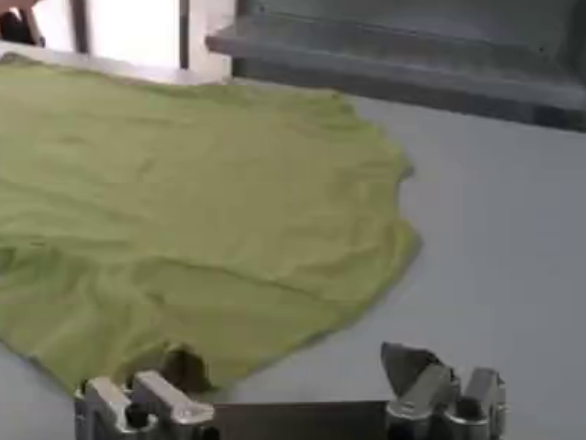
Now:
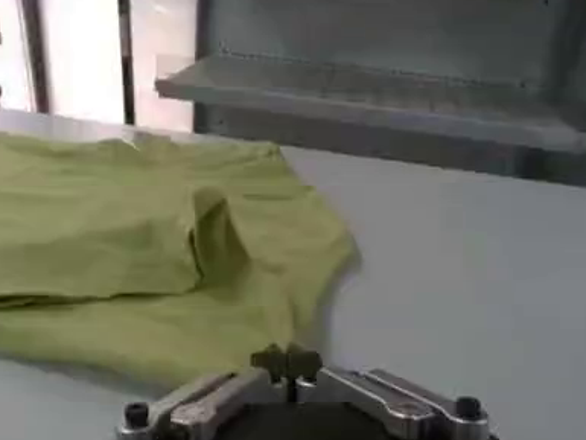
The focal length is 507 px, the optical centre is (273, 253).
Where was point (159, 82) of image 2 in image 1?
[208, 38]
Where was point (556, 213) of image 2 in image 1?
[561, 151]
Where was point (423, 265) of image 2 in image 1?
[461, 178]
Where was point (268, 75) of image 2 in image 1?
[307, 34]
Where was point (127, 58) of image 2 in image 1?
[185, 15]
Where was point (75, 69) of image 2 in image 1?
[115, 23]
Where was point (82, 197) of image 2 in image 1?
[205, 124]
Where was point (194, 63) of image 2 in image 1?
[234, 20]
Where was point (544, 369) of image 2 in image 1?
[544, 238]
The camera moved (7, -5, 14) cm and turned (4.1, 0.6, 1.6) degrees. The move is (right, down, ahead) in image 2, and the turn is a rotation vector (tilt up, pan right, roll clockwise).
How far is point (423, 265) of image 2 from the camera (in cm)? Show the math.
Same point in image 1: (461, 178)
Lens distortion: small
Corrected for the turn = (461, 178) rotated by (-4.1, -0.6, -1.6) degrees = (452, 210)
Disparity in y = 210 - 265 = -55 px
Pixels from centre = 210 - 253 = -43 px
Depth = (focal length · move down - pixels from centre · move ahead) / disparity = (507 · (-5) - (-43) · 14) / (-55) = (-2535 - (-602)) / (-55) = -1933 / (-55) = 35.1 cm
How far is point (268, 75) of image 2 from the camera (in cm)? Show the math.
Same point in image 1: (307, 34)
Lens distortion: small
Corrected for the turn = (307, 34) rotated by (-4.1, -0.6, -1.6) degrees = (295, 75)
Disparity in x = 295 - 268 = 27 px
Pixels from centre = 295 - 273 = 22 px
Depth = (focal length · move right - pixels from centre · move ahead) / disparity = (507 · 7 - 22 · 14) / 27 = (3549 - 308) / 27 = 3241 / 27 = 120.0 cm
